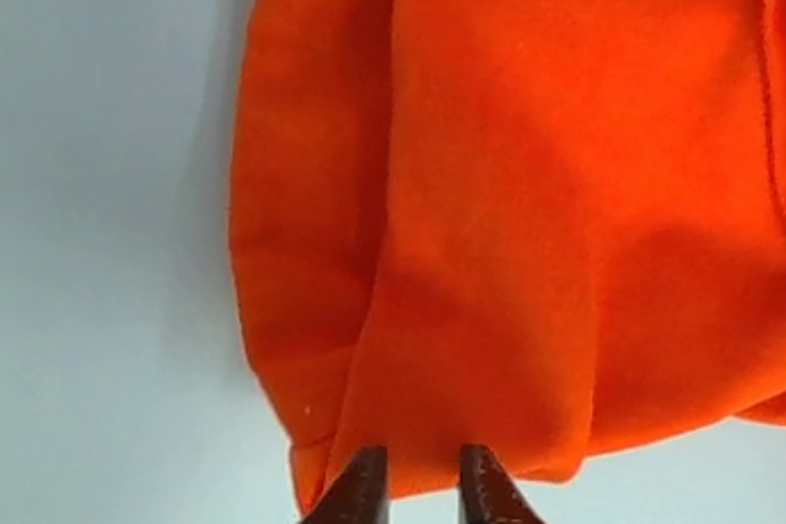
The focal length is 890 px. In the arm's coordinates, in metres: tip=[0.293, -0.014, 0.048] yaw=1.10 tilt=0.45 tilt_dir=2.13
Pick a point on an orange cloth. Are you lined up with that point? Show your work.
Orange cloth: pixel (659, 119)
Where the gripper would land: (412, 445)
Error right in the image ~ 0.047 m
Error up in the image ~ 0.051 m
Image right, in the arm's axes = (cos(yaw), sin(yaw)) = (cos(1.10), sin(1.10)) = (0.454, 0.891)
Image up, in the arm's axes = (-sin(yaw), cos(yaw)) = (-0.891, 0.454)
Move = error right * image right + error up * image up = 0.047 * (0.454, 0.891) + 0.051 * (-0.891, 0.454) = (-0.024, 0.065) m
Target = tip + move = (0.293, -0.014) + (-0.024, 0.065) = (0.269, 0.051) m
Length of the move = sqrt((-0.024)**2 + 0.065**2) = 0.069 m
Lined up (within 0.02 m)? 0.069 >= 0.02, so no
